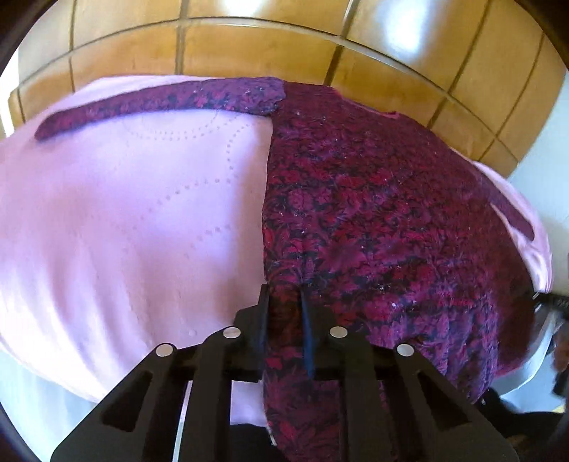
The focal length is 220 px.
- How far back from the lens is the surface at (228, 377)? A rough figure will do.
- 6 cm
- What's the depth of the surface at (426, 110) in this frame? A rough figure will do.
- 49 cm
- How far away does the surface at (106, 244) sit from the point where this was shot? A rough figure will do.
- 14 cm
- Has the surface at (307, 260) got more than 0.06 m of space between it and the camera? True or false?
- true
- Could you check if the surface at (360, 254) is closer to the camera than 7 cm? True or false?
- false
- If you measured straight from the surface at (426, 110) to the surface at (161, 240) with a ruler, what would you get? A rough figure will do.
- 75 cm
